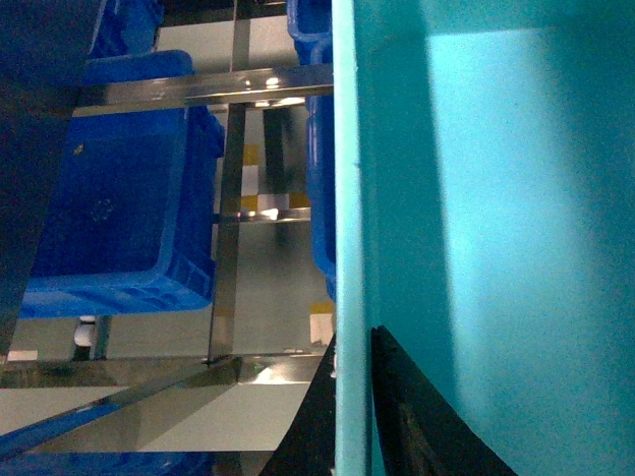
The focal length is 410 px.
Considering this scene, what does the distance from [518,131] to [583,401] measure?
0.108 m

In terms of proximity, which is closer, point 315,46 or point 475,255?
point 475,255

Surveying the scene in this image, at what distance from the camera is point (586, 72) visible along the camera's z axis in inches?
7.39

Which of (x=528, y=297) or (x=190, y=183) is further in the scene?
(x=190, y=183)

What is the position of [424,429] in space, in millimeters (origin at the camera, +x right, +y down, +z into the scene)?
(18, 32, 67)

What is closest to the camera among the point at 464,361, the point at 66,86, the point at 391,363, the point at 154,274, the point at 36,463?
the point at 391,363

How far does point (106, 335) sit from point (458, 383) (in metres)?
0.600

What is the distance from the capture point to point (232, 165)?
66.4 cm

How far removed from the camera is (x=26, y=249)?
241 millimetres

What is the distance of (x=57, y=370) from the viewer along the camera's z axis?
583 millimetres

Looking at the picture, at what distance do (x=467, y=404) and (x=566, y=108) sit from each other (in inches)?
5.30

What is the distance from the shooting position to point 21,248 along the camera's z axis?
0.237 meters

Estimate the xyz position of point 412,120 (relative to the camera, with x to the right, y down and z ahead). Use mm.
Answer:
(42, -52, 182)

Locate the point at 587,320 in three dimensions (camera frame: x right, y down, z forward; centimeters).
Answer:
(10.3, 3.2, 15.5)

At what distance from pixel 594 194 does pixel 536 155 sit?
30 millimetres

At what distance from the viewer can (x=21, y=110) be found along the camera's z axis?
24.5 cm

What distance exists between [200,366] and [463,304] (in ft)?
1.284

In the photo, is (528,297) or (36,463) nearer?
(528,297)

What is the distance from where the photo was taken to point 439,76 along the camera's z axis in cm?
18.4

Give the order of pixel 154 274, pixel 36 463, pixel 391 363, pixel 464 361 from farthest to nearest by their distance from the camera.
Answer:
pixel 154 274
pixel 36 463
pixel 464 361
pixel 391 363

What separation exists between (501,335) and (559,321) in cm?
2.5

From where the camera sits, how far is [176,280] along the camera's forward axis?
1.557ft

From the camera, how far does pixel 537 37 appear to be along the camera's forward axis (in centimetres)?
18.7
